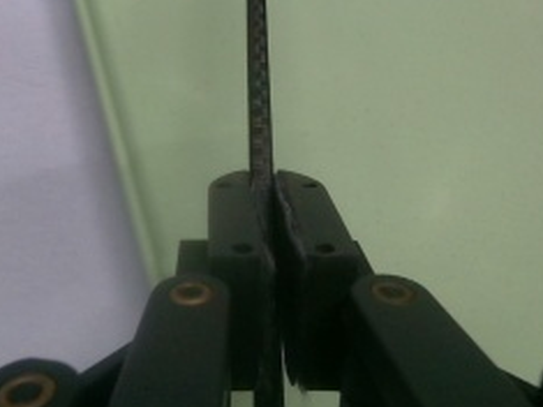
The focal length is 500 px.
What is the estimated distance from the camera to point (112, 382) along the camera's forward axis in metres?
0.062

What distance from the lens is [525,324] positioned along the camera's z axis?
169mm

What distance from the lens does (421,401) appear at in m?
0.053

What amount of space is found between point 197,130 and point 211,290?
0.086m

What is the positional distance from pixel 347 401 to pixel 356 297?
18mm

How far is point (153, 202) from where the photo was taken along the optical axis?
0.439 ft

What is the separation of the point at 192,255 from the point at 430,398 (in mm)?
43

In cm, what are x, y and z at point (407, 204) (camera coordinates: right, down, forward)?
(4.3, 0.0, 16.7)

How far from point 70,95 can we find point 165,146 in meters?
0.032

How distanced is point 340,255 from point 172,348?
2.9 centimetres

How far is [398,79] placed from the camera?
0.184m

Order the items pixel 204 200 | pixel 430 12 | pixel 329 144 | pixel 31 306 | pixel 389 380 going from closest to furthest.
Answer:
pixel 389 380, pixel 31 306, pixel 204 200, pixel 329 144, pixel 430 12

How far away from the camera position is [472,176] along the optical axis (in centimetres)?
18.1

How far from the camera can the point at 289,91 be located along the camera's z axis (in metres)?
0.164

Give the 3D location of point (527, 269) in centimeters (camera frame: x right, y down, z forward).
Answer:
(8.4, 2.1, 17.7)

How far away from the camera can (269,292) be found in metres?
0.086

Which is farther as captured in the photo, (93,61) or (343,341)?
(93,61)

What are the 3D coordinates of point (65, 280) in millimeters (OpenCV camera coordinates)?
(-52, 20, 123)

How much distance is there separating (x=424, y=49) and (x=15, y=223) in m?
0.156

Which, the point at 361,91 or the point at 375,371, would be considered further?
the point at 361,91

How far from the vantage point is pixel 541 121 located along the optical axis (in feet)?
0.670

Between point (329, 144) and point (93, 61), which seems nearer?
point (93, 61)

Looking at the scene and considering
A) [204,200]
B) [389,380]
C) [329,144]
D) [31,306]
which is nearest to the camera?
[389,380]
